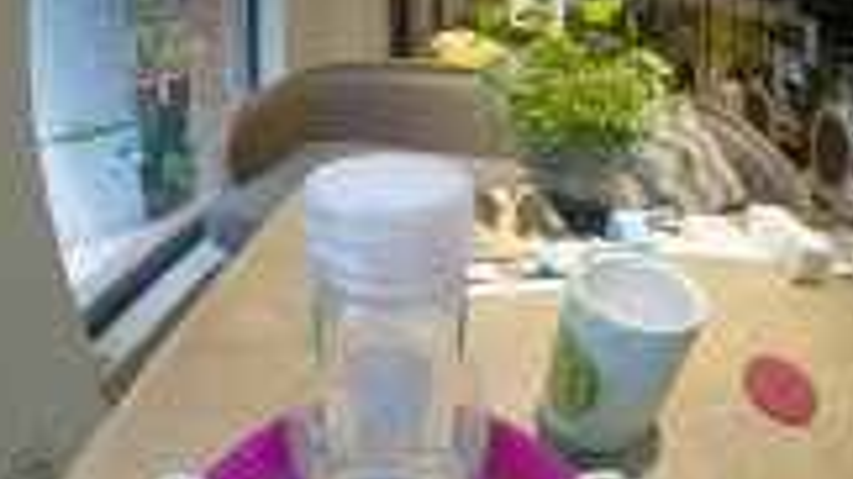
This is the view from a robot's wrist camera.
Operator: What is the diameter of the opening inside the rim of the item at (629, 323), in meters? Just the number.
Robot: 0.081
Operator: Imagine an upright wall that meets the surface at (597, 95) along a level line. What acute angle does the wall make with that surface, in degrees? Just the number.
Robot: 25
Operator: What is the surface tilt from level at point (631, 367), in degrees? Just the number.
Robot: 88
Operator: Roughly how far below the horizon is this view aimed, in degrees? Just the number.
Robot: 25
